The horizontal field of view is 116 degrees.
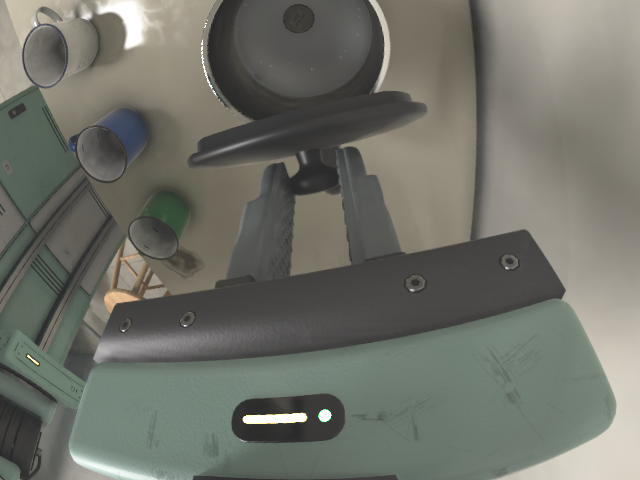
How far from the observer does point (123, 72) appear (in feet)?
1.121

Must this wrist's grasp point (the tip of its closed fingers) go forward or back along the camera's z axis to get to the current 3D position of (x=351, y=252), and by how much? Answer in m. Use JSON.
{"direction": "back", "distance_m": 0.060}

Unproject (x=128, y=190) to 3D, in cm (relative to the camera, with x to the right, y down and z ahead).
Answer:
(-32.9, -8.5, 47.3)

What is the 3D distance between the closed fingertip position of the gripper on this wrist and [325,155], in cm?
8.2

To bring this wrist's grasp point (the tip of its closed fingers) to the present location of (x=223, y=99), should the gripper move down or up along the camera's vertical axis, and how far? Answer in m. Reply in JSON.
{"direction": "up", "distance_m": 0.061}

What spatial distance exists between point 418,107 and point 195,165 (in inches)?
3.61

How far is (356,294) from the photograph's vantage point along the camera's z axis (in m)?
0.062

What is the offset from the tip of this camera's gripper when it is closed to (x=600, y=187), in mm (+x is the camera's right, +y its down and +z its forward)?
(241, -13, 43)

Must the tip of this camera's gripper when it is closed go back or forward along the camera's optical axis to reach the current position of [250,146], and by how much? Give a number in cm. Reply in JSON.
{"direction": "back", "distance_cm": 3.7}

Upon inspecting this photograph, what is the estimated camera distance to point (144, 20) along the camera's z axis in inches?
11.74

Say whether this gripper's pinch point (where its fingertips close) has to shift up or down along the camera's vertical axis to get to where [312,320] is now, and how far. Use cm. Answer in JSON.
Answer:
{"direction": "down", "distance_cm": 4.8}

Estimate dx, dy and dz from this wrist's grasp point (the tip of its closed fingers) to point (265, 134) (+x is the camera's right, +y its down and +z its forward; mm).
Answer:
(-17, -6, -40)

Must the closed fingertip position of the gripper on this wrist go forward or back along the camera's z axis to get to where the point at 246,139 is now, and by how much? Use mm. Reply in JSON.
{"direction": "back", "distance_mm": 39}

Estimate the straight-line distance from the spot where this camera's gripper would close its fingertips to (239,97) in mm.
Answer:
126

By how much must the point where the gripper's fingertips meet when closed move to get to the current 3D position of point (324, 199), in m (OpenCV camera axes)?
(0.010, -0.032, 0.350)

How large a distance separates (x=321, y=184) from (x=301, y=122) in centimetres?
3.1

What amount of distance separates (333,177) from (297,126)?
0.107ft

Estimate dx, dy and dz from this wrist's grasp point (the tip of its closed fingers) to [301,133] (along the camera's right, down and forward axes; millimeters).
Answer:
(-4, -6, -40)

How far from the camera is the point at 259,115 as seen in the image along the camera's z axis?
8.84 inches

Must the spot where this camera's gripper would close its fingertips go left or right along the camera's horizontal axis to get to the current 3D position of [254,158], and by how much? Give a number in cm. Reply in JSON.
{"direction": "left", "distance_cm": 2.4}
